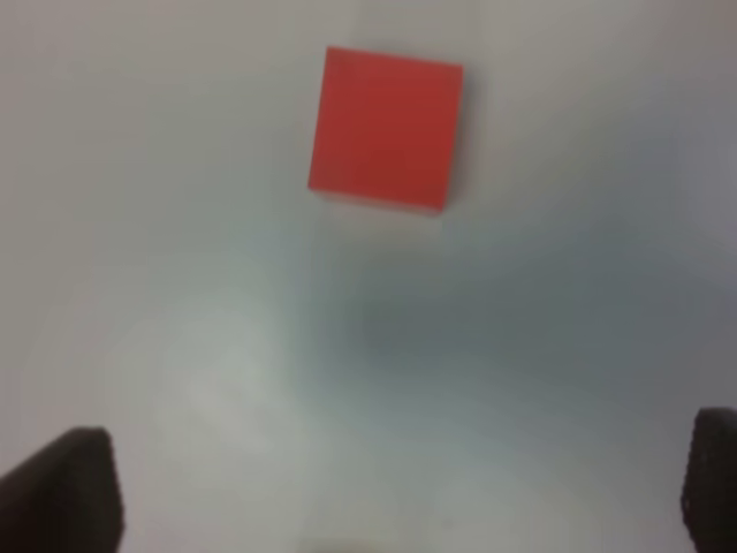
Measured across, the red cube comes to 0.038 metres.
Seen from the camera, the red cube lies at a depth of 0.193 metres.
